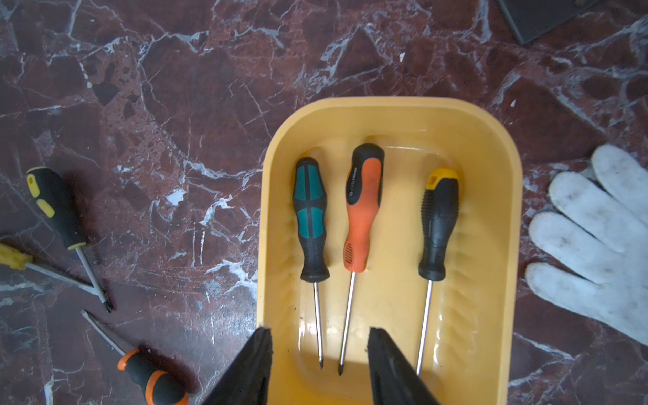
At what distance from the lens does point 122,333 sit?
0.247 m

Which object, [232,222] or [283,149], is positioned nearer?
[283,149]

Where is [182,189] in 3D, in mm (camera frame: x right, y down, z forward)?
(-146, -12, 236)

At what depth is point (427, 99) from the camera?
0.150 m

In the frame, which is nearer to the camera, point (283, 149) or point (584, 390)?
point (283, 149)

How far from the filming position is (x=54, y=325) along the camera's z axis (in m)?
0.255

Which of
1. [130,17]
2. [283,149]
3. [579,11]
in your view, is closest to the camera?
[283,149]

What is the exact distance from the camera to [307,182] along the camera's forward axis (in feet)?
0.634

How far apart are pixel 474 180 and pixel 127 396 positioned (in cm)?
40.2

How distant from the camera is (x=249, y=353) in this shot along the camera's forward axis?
0.077 metres

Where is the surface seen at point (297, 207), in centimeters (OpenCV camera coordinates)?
(-2.2, 0.4, 19.6)

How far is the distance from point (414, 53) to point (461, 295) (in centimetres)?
20.0

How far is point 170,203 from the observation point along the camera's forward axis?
23.8 cm

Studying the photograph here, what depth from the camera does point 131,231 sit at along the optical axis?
0.243 m

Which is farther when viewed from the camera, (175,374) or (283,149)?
(175,374)

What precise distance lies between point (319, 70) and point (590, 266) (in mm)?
282

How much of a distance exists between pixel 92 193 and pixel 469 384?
0.393 metres

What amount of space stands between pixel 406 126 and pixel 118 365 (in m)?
0.347

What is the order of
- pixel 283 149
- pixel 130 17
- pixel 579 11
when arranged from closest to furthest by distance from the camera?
pixel 283 149
pixel 579 11
pixel 130 17

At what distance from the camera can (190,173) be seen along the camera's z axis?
235mm

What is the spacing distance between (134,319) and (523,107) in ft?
1.398

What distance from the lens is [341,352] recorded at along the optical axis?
8.62 inches

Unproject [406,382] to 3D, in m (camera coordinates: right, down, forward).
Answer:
(0.023, 0.047, 0.065)
